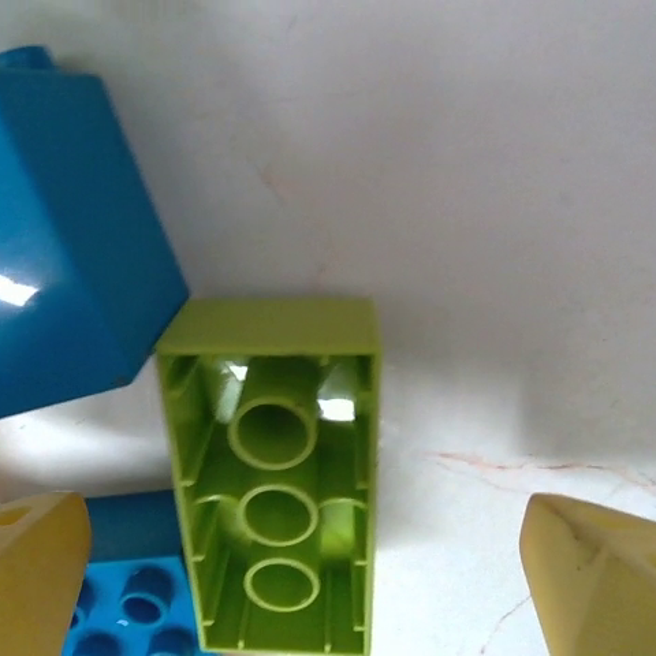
**Would the larger blue brick @ (2, 246) be on the left or right hand side of a person looking over the camera's shoulder?**
left

**Which way should the gripper drift, right or left, to steer clear of the larger blue brick @ (2, 246)?**
right

